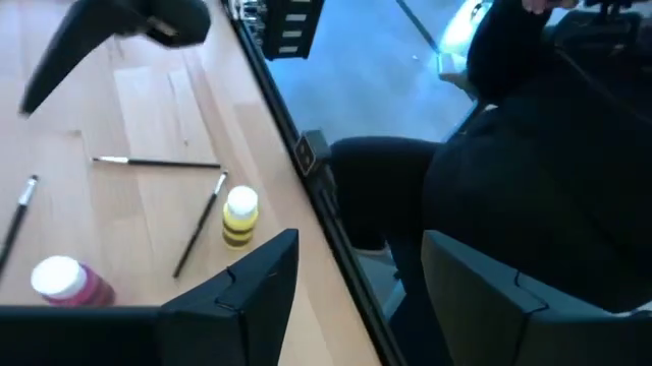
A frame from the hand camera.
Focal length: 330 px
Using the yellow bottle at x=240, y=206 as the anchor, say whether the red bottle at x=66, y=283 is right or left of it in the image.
left
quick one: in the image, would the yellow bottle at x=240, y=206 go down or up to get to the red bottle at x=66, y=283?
down
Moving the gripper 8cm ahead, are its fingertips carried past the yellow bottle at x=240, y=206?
no
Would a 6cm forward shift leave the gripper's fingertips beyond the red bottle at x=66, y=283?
no
